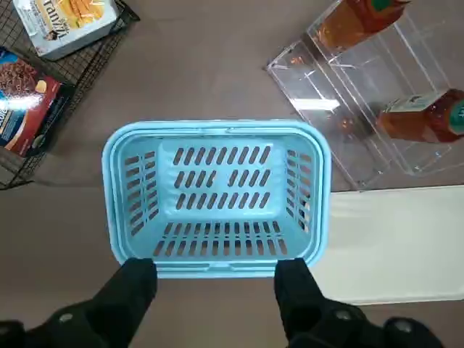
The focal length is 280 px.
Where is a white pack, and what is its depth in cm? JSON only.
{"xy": [65, 25], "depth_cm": 47.6}
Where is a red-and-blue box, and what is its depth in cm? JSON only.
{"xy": [25, 101], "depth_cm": 48.8}
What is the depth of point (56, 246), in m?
0.61
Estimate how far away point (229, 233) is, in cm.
52.1
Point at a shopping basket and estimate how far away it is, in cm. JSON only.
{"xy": [217, 188], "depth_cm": 58.0}
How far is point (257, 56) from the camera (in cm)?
53.3
